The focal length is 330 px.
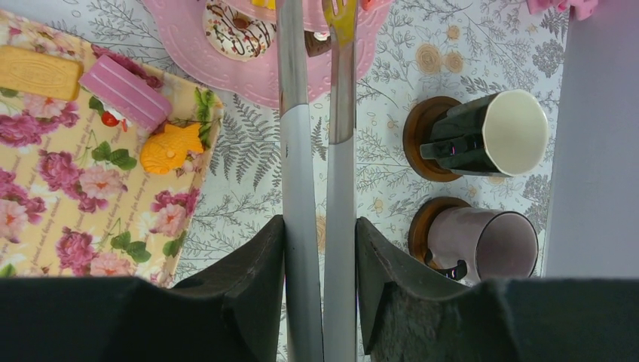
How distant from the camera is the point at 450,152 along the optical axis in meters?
0.299

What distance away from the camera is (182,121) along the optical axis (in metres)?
0.318

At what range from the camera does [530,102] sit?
316 millimetres

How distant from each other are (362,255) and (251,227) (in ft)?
0.811

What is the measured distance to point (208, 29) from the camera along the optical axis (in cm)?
29.8

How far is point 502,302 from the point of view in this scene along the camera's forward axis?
0.110 feet

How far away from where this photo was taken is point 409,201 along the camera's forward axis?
1.347 feet

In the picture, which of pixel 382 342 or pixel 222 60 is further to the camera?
pixel 222 60

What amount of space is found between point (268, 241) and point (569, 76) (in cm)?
60.0

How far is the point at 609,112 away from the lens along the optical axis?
48.1 cm

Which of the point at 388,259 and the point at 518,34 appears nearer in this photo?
the point at 388,259

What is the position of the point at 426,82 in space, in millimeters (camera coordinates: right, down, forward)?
(133, -130, 414)

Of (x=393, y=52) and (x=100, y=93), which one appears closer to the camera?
(x=100, y=93)

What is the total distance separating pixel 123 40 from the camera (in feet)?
0.991

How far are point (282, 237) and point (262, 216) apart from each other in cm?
22.9

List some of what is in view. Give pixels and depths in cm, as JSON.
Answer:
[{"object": "chocolate doughnut cake", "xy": [240, 29], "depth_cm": 30.2}, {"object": "black mug", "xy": [482, 136], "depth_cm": 29.6}, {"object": "pink three-tier stand", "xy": [188, 30], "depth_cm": 31.1}]

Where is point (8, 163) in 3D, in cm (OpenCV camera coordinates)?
(-26.5, -1.8, 27.3)

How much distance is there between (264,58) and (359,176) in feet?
0.552
